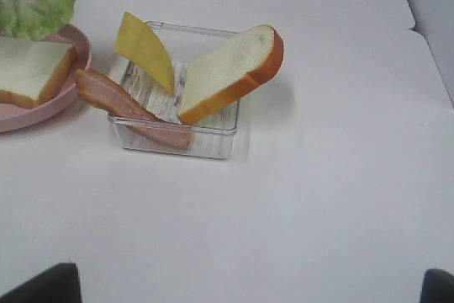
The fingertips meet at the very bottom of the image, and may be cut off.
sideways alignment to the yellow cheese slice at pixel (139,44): left: 12.4 cm
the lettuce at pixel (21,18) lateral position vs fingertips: left: 23.0 cm
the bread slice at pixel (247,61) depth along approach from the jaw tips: 36.1 cm
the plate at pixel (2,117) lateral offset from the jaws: left: 26.5 cm
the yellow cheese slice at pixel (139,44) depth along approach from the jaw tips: 41.9 cm
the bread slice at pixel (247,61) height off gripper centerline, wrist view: up: 3.8 cm
